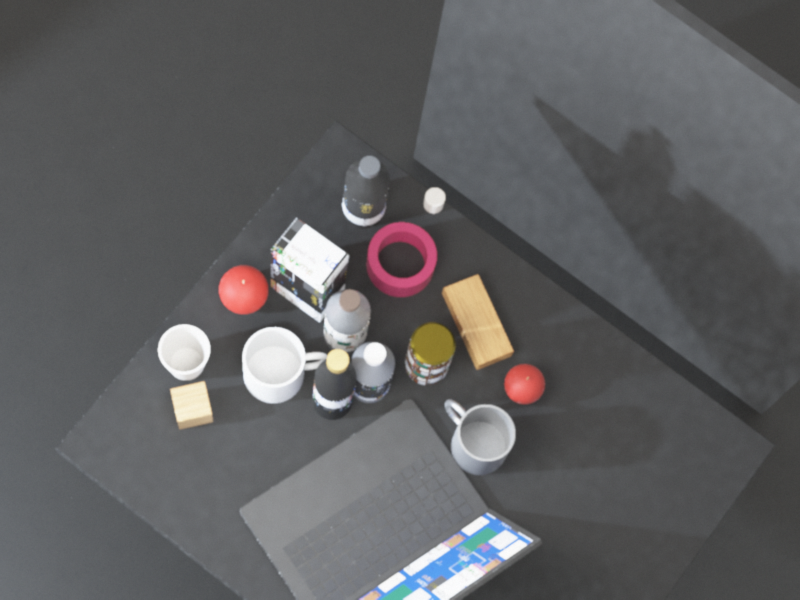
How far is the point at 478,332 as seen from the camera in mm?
2759

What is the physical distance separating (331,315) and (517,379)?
11.79 inches

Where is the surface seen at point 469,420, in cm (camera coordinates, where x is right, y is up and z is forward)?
(10.4, -18.0, 271.9)

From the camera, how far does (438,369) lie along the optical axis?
8.772 ft

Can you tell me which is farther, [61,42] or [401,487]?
[61,42]

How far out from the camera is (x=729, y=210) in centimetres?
298.3

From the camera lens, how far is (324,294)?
8.714 feet

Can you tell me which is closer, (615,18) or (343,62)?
(615,18)

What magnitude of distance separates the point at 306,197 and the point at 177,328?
0.313 m

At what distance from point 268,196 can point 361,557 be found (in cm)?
118.5

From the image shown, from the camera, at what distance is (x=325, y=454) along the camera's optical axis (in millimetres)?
2705

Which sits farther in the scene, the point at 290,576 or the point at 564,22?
the point at 564,22

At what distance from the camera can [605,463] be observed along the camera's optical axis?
8.996 feet

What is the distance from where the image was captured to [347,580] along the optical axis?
8.696 ft

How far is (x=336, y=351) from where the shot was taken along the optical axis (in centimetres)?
252.6

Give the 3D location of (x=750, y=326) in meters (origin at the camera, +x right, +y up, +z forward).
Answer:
(0.634, -0.048, 3.301)

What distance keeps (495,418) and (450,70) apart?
2.650 ft
